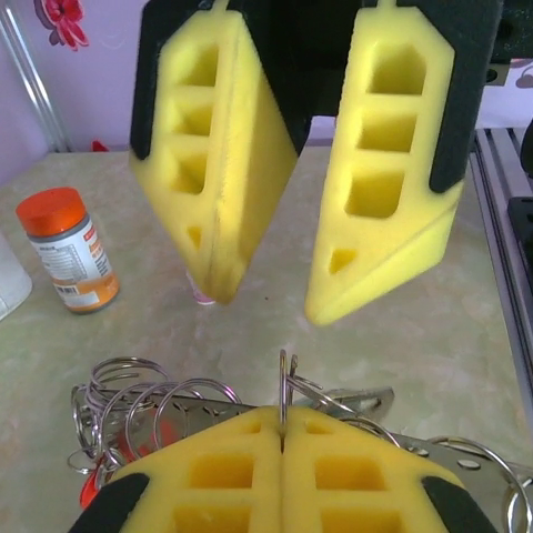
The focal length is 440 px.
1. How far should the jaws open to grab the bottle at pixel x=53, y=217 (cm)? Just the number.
5.1
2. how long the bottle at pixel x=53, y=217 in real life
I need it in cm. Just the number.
11.6
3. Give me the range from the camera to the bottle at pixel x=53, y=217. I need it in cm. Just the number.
35.3
